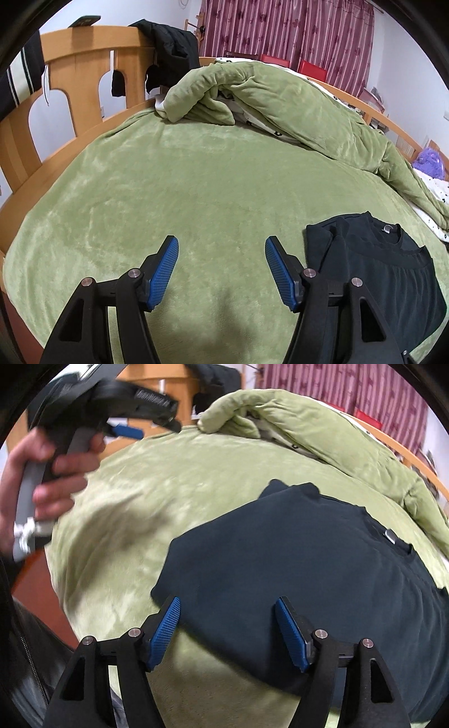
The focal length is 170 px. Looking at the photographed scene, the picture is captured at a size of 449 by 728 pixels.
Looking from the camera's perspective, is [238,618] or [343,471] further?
[343,471]

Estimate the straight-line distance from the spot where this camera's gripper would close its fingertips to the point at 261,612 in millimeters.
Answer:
27

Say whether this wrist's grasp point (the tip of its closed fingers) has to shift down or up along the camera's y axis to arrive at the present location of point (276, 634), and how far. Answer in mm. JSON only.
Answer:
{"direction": "down", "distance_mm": 24}

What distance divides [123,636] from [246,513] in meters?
0.17

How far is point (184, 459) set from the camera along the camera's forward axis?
383 millimetres

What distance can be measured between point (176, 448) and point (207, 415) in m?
0.25

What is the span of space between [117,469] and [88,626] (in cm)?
40.7

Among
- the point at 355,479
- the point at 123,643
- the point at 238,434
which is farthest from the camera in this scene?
the point at 238,434

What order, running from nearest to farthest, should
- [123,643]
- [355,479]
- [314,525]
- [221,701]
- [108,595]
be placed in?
[123,643] → [221,701] → [108,595] → [314,525] → [355,479]

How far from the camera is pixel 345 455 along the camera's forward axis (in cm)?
42.4

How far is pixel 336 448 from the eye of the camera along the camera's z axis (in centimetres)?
43.0

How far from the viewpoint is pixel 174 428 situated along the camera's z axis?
6.28 inches

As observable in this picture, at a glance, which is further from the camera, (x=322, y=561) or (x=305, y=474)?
(x=305, y=474)

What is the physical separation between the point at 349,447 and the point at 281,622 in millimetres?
671

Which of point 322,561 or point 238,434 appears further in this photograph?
point 238,434

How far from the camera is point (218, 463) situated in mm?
366

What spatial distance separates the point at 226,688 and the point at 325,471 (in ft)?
1.82

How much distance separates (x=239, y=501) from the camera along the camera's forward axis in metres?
0.26

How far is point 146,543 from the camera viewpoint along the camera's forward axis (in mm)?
193

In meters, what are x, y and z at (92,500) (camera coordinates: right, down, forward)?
(-0.268, -0.108, 0.253)

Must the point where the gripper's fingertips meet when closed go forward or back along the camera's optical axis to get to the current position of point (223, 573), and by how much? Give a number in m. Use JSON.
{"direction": "forward", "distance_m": 0.020}

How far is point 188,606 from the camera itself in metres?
0.13

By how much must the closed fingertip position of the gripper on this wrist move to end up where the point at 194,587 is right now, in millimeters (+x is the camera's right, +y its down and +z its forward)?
(-29, -9, 12)

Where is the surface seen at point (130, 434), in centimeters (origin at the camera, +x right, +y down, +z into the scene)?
(-13.5, -16.7, 16.8)

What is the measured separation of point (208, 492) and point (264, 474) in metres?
0.15

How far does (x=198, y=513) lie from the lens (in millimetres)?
234

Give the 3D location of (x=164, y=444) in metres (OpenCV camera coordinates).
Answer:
(-0.226, -0.393, 0.491)
